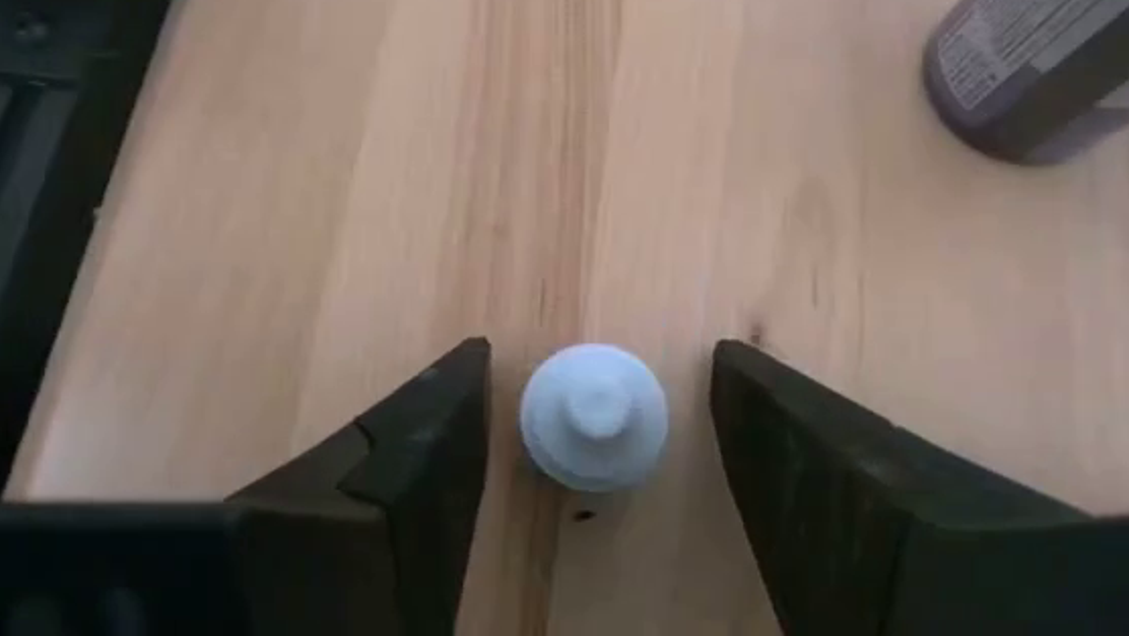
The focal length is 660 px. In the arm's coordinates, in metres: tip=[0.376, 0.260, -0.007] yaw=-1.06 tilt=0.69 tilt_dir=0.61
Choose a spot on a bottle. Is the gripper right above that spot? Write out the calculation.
Bottle: at (1060, 53)
Spot straight below the gripper: (609, 380)
Offset right in the picture ≈ 0.068 m
Offset up in the picture ≈ 0.043 m
Picture right, in the arm's axes = (cos(yaw), sin(yaw)) = (cos(-1.06), sin(-1.06)) = (0.489, -0.872)
Picture up, in the arm's axes = (-sin(yaw), cos(yaw)) = (0.872, 0.489)
Move = offset right × picture right + offset up × picture up = 0.068 × (0.489, -0.872) + 0.043 × (0.872, 0.489) = (0.071, -0.038) m
Goal = tip + move = (0.376, 0.260) + (0.071, -0.038) = (0.447, 0.222) m
Distance to move = √(0.071² + (-0.038)²) = 0.081 m
Lined up (within 0.02 m)? 0.081 ≥ 0.02, so no
